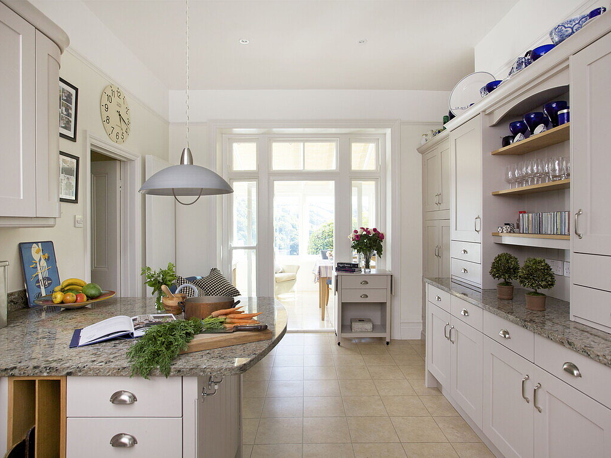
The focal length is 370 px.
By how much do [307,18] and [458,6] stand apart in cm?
111

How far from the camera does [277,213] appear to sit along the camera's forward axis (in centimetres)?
495

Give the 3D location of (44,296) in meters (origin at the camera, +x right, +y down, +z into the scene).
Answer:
(-1.46, 0.38, 2.14)

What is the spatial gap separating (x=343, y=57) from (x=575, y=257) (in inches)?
107

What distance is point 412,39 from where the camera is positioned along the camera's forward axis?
10.4ft

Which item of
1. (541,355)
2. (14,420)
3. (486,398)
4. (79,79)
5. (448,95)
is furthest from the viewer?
(448,95)

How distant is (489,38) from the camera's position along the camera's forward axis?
9.85 ft

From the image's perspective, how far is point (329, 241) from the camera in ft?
16.5

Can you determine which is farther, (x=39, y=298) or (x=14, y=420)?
(x=39, y=298)

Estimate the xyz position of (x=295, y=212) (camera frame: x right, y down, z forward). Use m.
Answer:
(-0.12, -0.22, 4.88)

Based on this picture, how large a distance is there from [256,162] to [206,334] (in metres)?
3.40

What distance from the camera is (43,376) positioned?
1.28 metres

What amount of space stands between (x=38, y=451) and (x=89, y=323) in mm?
639

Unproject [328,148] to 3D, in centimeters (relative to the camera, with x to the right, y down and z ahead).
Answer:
(29, -101, 468)

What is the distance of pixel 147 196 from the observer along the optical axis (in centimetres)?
366

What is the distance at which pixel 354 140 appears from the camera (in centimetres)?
468

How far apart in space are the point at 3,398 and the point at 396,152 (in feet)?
13.1

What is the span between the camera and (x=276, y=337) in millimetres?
1561

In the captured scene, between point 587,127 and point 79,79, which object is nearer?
point 587,127

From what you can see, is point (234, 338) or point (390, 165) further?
point (390, 165)

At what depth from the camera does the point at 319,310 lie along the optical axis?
548 cm

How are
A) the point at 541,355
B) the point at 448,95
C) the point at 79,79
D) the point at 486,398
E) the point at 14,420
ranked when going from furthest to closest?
1. the point at 448,95
2. the point at 79,79
3. the point at 486,398
4. the point at 541,355
5. the point at 14,420

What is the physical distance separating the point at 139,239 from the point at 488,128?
10.3 feet
